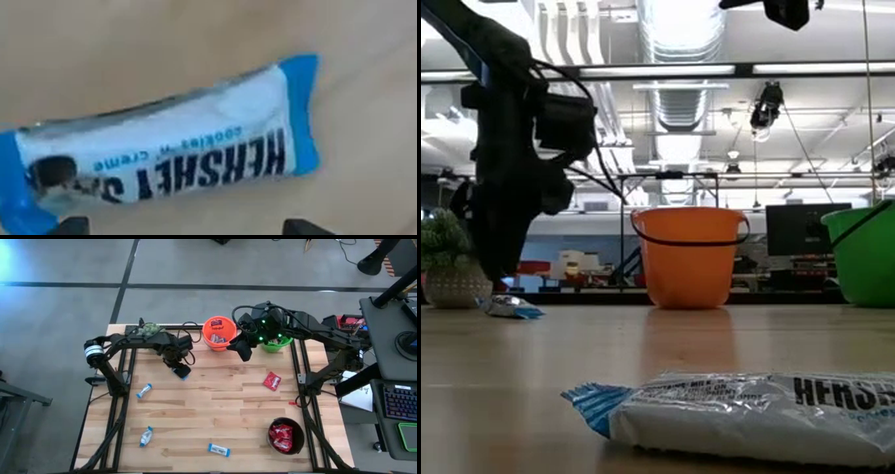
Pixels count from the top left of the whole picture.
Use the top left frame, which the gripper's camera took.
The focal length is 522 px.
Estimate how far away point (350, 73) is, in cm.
14.6
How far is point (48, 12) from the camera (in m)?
0.128
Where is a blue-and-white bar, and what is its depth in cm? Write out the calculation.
Location: (153, 157)
Endpoints: (143, 104), (166, 195)
Apparent size = sqrt((166 - 143)**2 + (195 - 104)**2) = 94 px
True size ~ 2.4 cm
Depth = focal length * true size / apparent size = 522 * 2.4 / 94 = 13.3 cm
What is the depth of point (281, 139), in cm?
13.6
